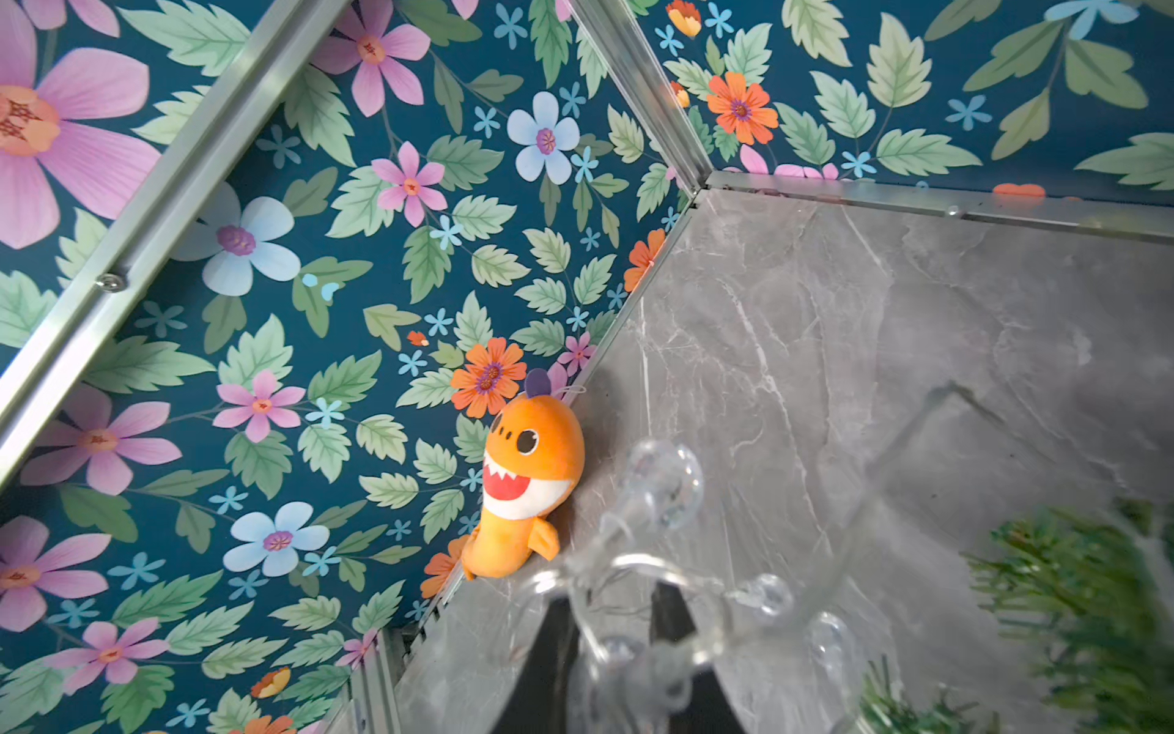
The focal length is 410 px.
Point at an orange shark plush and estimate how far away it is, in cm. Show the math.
Location: (532, 472)
Opposite edges: (483, 469), (572, 488)
Size in pixels = √((572 − 483)² + (488 − 469)²) = 91 px
True size ≈ 9.1 cm
Depth = focal length × true size / size in pixels = 410 × 9.1 / 91 = 41.0 cm
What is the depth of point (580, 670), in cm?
8.8
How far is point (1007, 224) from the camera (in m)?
0.316
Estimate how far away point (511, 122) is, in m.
0.438
